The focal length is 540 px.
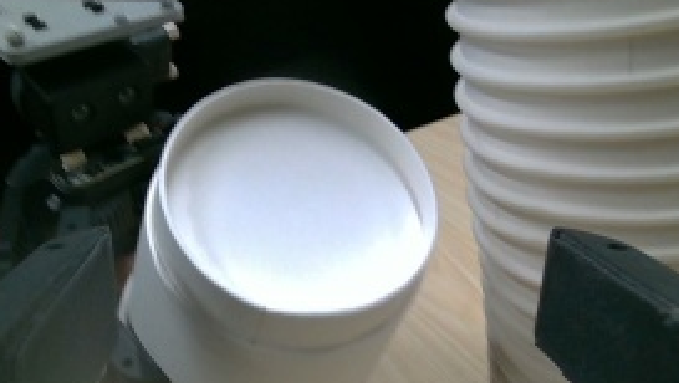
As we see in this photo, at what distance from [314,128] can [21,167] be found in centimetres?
13.7

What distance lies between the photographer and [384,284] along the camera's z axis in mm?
109

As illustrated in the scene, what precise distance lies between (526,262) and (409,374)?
0.147m

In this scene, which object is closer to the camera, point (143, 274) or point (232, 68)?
point (143, 274)

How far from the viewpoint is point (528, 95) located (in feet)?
0.464

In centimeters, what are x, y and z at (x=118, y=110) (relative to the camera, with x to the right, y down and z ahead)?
(-8.6, -3.1, 20.3)

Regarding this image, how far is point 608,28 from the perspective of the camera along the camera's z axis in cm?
12.4

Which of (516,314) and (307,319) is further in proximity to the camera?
(516,314)

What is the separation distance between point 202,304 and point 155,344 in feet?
0.117

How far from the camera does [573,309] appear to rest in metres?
0.091

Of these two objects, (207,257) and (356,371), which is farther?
(356,371)

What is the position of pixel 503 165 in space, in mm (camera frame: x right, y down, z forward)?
(44, -7, 155)

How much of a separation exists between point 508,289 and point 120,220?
142 mm

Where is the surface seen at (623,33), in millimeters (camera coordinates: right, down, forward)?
(60, -33, 124)

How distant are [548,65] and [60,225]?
0.162 m

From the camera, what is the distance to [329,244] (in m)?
0.114

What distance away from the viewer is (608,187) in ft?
0.463

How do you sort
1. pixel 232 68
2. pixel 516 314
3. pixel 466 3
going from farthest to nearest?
pixel 232 68 > pixel 516 314 > pixel 466 3

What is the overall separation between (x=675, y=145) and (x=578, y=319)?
0.211 feet

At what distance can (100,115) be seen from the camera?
198 mm

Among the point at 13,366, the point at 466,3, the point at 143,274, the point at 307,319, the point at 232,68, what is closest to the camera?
the point at 13,366

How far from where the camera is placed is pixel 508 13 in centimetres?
14.0

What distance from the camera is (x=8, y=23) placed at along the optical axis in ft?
0.557
